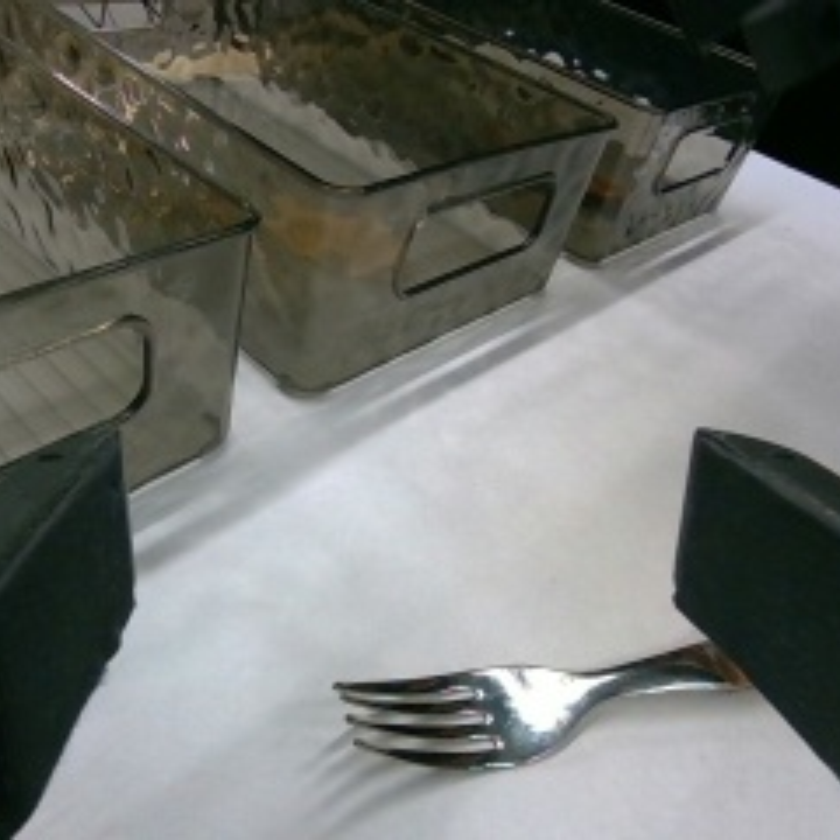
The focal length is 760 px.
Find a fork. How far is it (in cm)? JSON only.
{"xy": [488, 719], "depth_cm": 18.0}
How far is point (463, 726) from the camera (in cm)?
17.8
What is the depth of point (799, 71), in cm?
20.8
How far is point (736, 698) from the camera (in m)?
0.198
